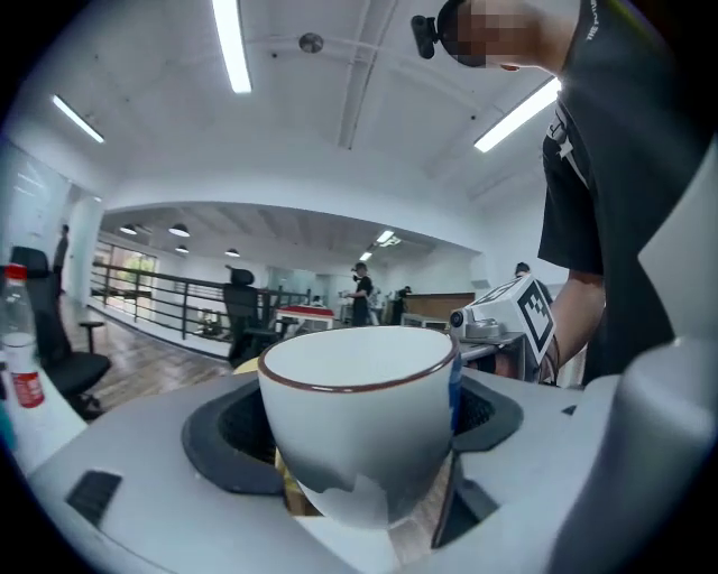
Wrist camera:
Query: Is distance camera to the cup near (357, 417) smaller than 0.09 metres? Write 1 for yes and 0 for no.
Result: 1
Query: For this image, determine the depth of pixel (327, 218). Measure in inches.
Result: Around 93.6 inches.
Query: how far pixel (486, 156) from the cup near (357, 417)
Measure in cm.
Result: About 343.7 centimetres.
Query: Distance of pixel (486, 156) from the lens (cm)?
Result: Estimated at 191.0 centimetres.
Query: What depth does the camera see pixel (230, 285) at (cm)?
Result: Depth: 116.8 centimetres.
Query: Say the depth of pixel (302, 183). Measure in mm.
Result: About 2184 millimetres.
